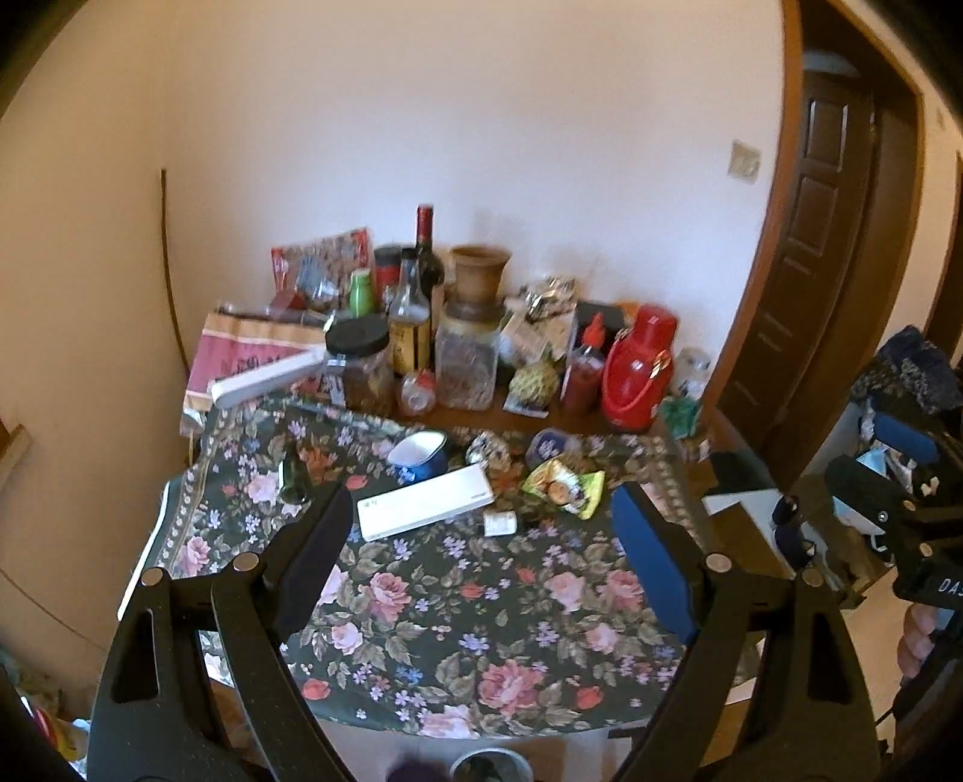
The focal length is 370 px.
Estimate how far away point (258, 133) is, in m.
0.551
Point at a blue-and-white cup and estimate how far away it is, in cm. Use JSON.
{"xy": [418, 453], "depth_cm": 44.2}
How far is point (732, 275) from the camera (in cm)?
74.6
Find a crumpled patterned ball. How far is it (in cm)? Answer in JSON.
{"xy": [487, 449], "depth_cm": 46.6}
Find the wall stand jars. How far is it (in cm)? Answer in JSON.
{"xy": [466, 360], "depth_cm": 54.7}
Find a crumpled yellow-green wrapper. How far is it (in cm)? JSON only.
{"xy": [563, 484], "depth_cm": 45.2}
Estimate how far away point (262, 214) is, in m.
0.666
